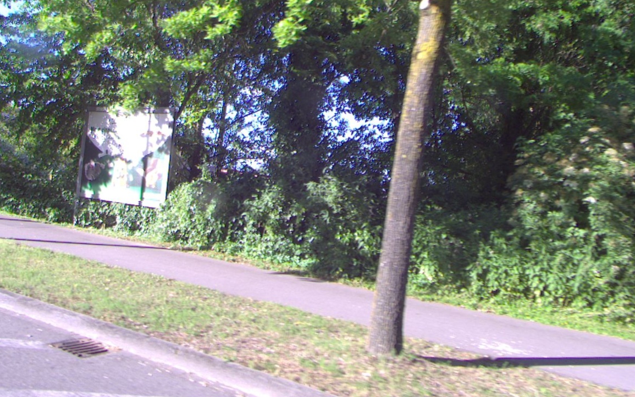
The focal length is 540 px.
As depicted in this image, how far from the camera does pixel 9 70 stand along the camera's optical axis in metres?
17.1

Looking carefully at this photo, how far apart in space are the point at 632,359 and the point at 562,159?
4.30 meters

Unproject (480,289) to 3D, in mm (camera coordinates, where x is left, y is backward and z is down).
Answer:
(-2903, -10049, 1579)

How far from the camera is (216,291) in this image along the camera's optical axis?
800cm

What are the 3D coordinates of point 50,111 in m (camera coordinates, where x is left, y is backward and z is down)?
(9.22, -18.00, -2.90)

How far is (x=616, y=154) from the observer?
373 inches

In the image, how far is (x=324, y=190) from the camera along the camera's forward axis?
40.2ft

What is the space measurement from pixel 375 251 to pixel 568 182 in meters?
3.55

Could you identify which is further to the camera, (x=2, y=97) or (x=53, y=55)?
(x=53, y=55)

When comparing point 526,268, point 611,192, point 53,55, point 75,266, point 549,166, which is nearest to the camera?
point 75,266

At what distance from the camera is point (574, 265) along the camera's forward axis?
9.64 metres

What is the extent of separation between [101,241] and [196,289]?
538cm

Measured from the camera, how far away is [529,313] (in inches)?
364

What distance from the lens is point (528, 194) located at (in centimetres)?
1025

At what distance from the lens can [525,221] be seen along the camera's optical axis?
33.3 feet

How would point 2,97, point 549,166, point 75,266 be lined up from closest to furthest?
point 75,266, point 549,166, point 2,97

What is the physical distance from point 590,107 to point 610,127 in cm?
55

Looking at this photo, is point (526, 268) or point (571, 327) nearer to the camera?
point (571, 327)

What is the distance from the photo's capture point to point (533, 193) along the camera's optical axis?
1032cm

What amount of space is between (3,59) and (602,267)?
18661mm

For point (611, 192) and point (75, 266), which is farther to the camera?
point (611, 192)

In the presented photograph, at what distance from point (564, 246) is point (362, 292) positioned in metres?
3.55

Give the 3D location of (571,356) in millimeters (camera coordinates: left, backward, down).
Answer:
(-3105, -6962, 1872)
